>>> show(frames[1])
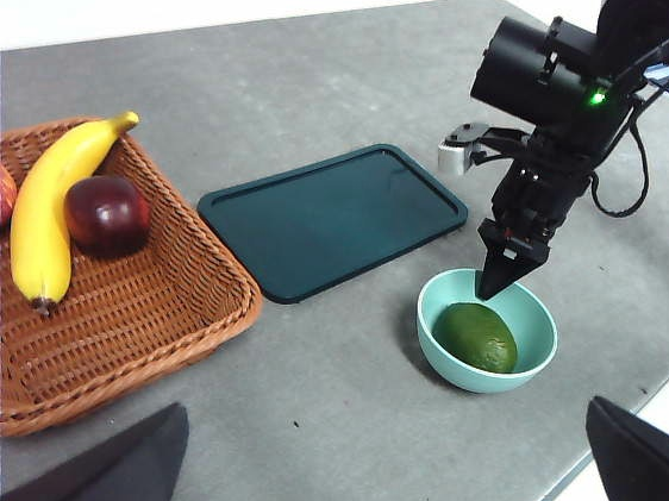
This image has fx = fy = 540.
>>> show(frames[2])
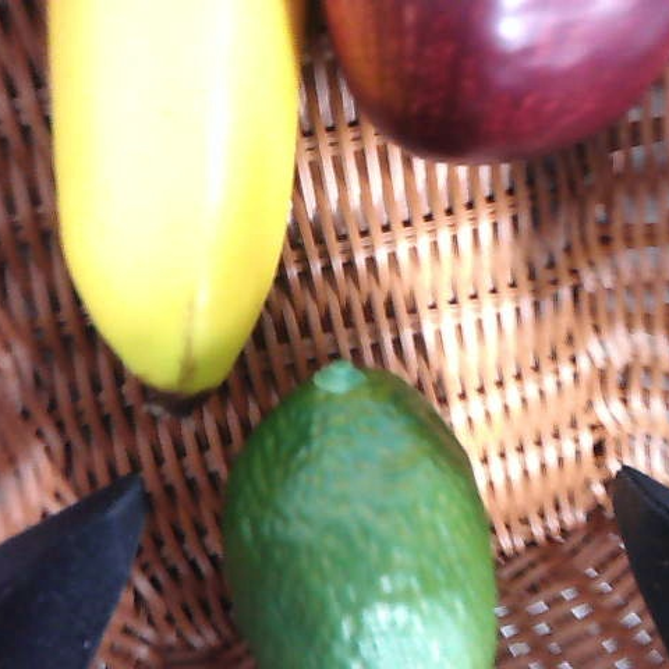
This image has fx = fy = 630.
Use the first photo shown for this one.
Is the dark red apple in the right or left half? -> Left.
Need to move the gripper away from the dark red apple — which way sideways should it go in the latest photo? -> Left.
